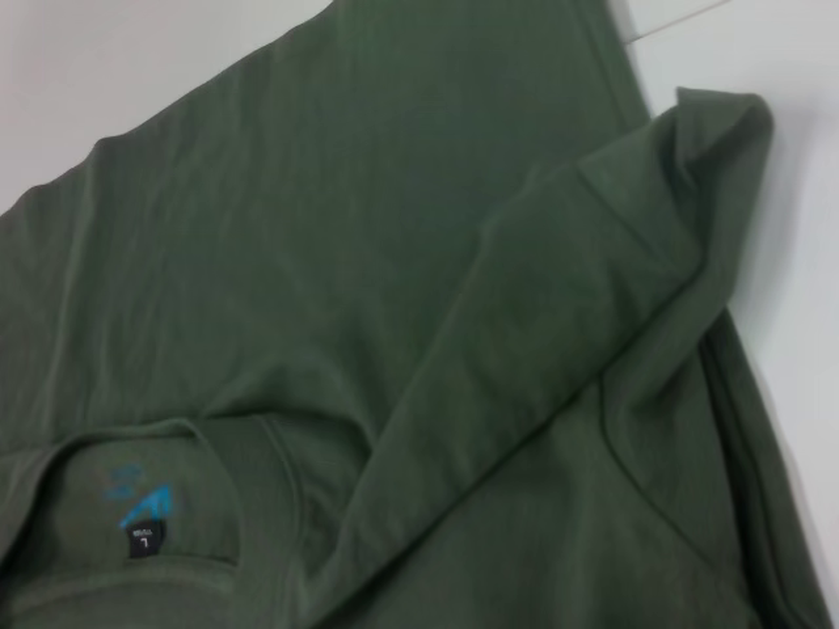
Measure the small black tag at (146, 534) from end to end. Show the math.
True span: about 1.5 cm
Edge pixels: (144, 519), (149, 555)
Span in pixels = sqrt((149 - 144)^2 + (555 - 519)^2) = 36 px
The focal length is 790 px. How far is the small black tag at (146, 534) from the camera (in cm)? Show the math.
Depth = focal length * true span / span in pixels = 790 * 1.5 / 36 = 32.9 cm
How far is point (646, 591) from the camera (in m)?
0.206
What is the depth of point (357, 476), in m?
0.272
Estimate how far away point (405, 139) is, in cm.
34.9
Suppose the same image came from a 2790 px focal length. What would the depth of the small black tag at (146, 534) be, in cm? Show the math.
Depth = focal length * true span / span in pixels = 2790 * 1.5 / 36 = 116.2 cm
